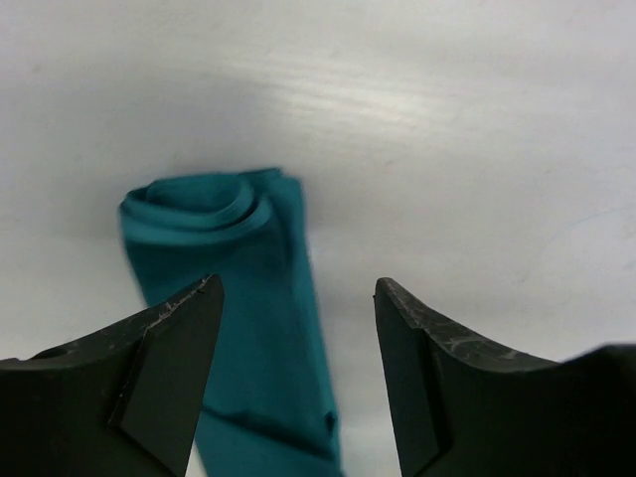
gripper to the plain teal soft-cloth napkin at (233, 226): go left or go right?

left

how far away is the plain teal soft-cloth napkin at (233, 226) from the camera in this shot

19.0 centimetres

